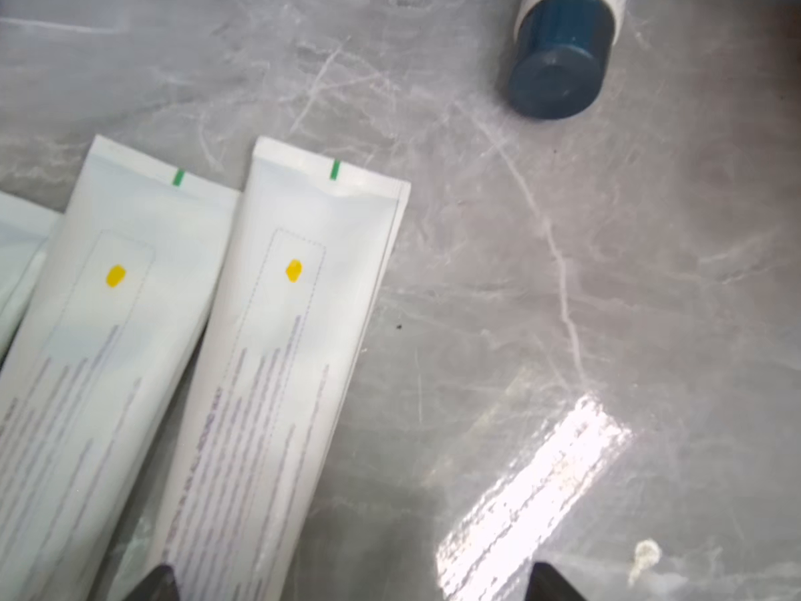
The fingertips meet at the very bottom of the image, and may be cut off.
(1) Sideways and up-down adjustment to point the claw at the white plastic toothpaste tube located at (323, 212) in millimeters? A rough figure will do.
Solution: 11 millimetres to the left, then 57 millimetres up
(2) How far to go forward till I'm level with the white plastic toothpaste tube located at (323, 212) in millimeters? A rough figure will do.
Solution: 78 millimetres
